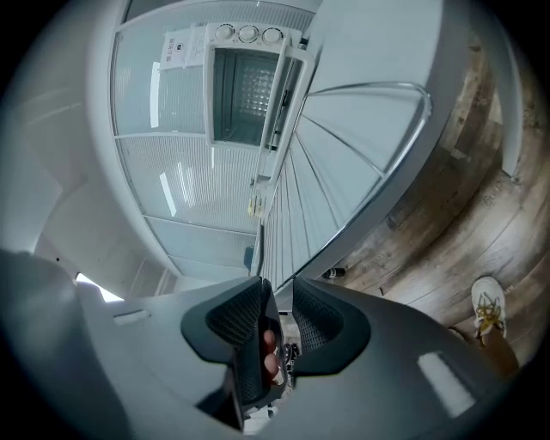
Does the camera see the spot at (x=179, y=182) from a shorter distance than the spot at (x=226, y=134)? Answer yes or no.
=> no
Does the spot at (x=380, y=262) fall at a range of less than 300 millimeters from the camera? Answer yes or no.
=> no
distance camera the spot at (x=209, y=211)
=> approx. 1350 millimeters
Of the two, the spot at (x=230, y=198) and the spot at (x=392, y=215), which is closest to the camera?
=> the spot at (x=392, y=215)
